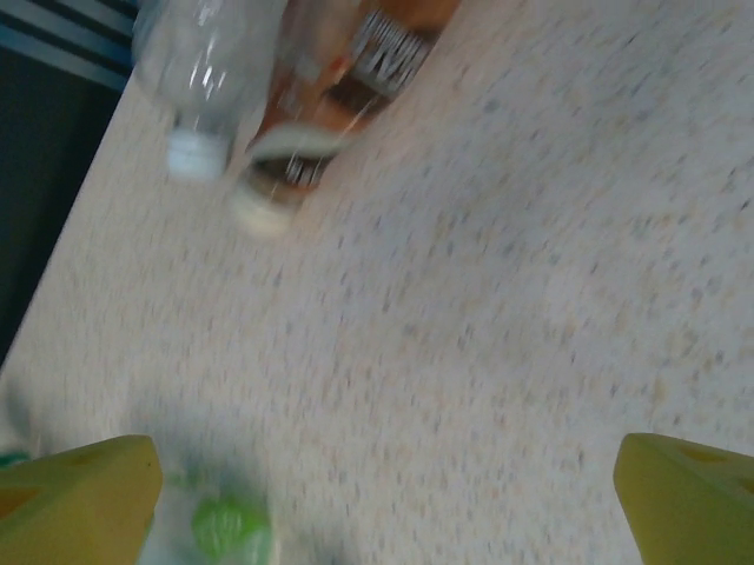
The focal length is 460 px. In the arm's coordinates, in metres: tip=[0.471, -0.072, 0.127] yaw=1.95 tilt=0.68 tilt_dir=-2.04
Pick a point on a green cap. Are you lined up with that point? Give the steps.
Green cap: pixel (230, 523)
Where the gripper would land if it went straight down: (510, 377)
Gap right in the picture ≈ -0.155 m
Gap up in the picture ≈ -0.092 m
Picture right, in the arm's axes = (cos(yaw), sin(yaw)) = (cos(1.95), sin(1.95)) = (-0.370, 0.929)
Picture up, in the arm's axes = (-sin(yaw), cos(yaw)) = (-0.929, -0.370)
Move = gap right × picture right + gap up × picture up = -0.155 × (-0.370, 0.929) + (-0.092) × (-0.929, -0.370) = (0.143, -0.110) m
New position = tip + move = (0.471, -0.072) + (0.143, -0.110) = (0.614, -0.182) m
Length of the move = √(0.143² + (-0.110)²) = 0.180 m
Lined up (within 0.02 m)? 0.180 ≥ 0.02, so no
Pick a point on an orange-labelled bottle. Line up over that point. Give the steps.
Orange-labelled bottle: pixel (355, 82)
Where the gripper would land if it went straight down: (510, 377)
Gap right in the picture ≈ -0.047 m
Gap up in the picture ≈ 0.115 m
Picture right, in the arm's axes = (cos(yaw), sin(yaw)) = (cos(1.95), sin(1.95)) = (-0.370, 0.929)
Picture up, in the arm's axes = (-sin(yaw), cos(yaw)) = (-0.929, -0.370)
Move = gap right × picture right + gap up × picture up = -0.047 × (-0.370, 0.929) + 0.115 × (-0.929, -0.370) = (-0.089, -0.086) m
New position = tip + move = (0.471, -0.072) + (-0.089, -0.086) = (0.382, -0.158) m
Length of the move = √((-0.089)² + (-0.086)²) = 0.124 m
Lined up already (within 0.02 m)? 0.124 ≥ 0.02, so no
